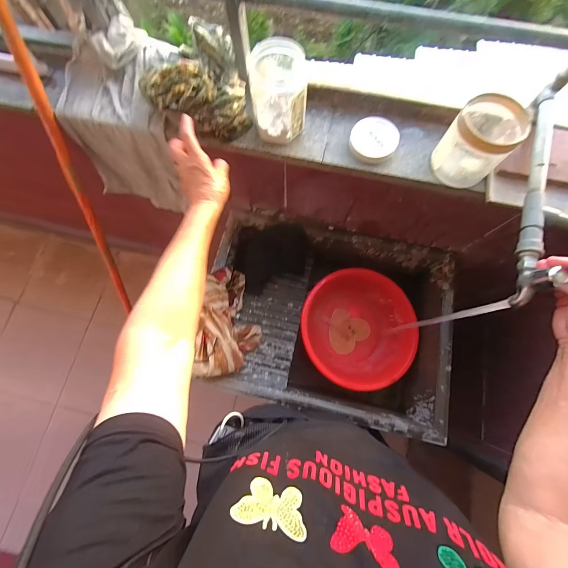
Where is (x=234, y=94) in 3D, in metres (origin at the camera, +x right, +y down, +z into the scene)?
(-0.087, -0.335, 0.495)

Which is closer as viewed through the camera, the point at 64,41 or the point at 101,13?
the point at 101,13

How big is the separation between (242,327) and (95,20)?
26.28 inches

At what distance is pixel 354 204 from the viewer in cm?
62.3

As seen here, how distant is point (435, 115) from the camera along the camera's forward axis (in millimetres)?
527

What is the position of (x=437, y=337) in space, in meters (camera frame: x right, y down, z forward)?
(0.371, 0.130, 0.677)

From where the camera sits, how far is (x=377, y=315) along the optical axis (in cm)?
82.3

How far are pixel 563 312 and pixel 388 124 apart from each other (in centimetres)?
40.6

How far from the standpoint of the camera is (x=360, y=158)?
51.8 centimetres

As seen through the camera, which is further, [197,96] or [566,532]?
[197,96]

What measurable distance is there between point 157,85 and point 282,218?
0.383 m

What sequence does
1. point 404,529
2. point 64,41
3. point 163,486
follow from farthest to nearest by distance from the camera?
point 64,41 → point 404,529 → point 163,486

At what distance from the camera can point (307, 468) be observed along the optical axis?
0.253 meters

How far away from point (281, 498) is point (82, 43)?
0.810 meters

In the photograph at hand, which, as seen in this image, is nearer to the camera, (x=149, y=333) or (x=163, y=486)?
(x=163, y=486)

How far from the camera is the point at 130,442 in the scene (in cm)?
19.9

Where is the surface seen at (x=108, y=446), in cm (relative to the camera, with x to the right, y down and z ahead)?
(-12.2, 11.3, 19.5)

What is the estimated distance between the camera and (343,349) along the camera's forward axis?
0.796m

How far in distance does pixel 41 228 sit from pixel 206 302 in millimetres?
1417

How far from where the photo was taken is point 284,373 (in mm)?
645

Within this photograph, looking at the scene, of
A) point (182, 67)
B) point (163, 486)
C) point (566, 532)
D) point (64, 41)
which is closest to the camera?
point (163, 486)

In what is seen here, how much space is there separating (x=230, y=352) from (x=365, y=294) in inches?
17.47

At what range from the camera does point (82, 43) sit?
0.543 m
